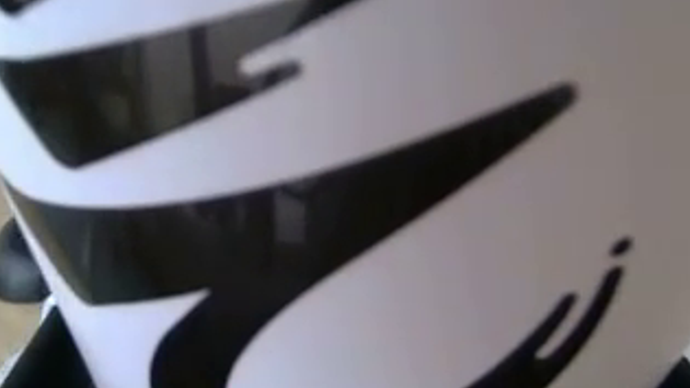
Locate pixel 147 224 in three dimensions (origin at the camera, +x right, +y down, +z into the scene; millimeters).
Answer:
(-15, 2, 52)

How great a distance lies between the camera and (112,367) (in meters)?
0.065

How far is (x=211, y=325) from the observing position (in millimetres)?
56

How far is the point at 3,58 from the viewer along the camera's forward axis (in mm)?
49

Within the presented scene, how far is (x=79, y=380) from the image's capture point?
0.281ft

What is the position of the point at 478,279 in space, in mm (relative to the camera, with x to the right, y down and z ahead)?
(10, 6, 53)

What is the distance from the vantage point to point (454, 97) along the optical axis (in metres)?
0.045

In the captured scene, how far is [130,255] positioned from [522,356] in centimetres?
3.2

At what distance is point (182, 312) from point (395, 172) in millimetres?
21

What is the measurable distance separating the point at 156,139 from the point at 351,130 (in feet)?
0.043

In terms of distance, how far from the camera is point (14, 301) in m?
0.323

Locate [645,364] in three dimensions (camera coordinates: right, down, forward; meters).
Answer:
(0.027, 0.015, 0.066)

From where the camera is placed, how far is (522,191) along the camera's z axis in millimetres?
50

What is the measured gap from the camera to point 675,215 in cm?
5.4

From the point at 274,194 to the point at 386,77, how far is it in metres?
0.011

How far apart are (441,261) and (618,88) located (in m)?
0.016

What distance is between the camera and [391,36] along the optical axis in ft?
0.142
